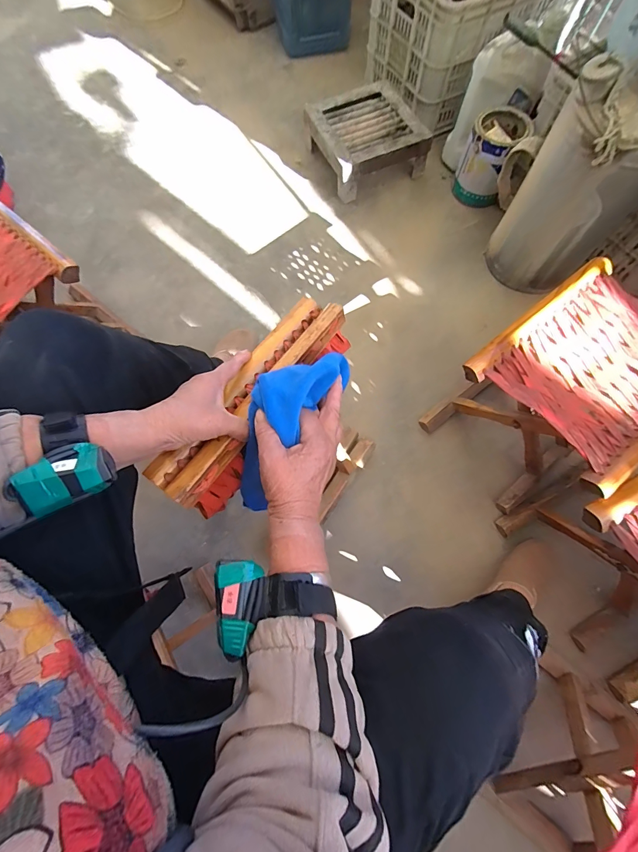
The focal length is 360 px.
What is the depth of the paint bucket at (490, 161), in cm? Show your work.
Edge pixels: (514, 108), (462, 204)
Actual span ~ 29.0 cm
Apparent span = sqrt((514 - 462)**2 + (204 - 108)**2) = 109 px
Distance = focal length * actual span / apparent span = 360 * 29.0 / 109 = 95.8 cm
